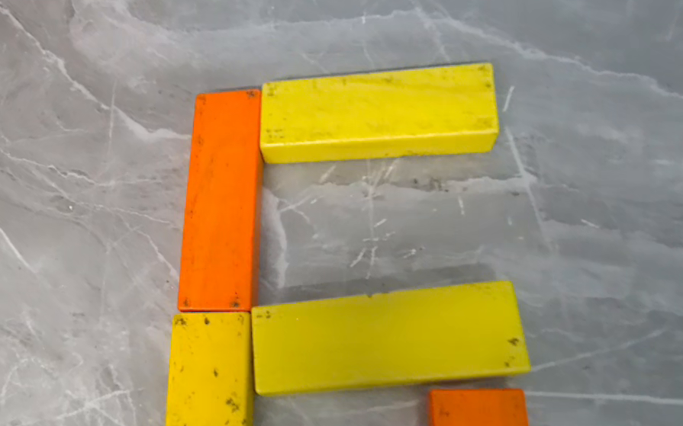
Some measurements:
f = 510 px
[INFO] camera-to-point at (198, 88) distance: 238mm
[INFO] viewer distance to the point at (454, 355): 176mm
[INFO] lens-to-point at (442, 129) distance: 209mm
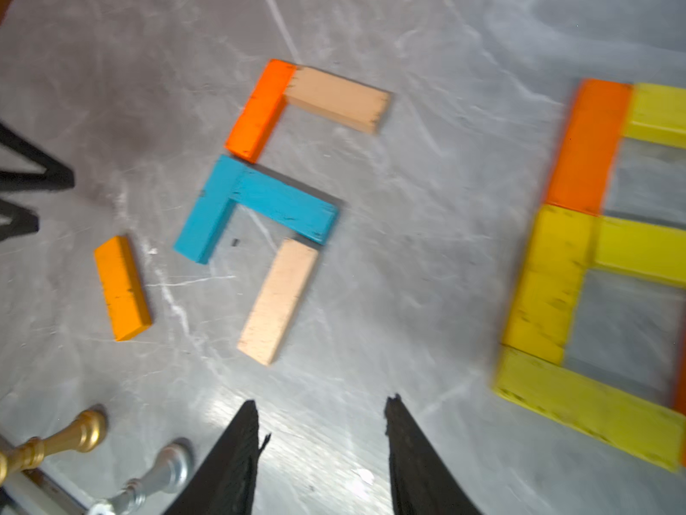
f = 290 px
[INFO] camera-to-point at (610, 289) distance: 198mm
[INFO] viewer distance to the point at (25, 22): 356mm
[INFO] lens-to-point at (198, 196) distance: 263mm
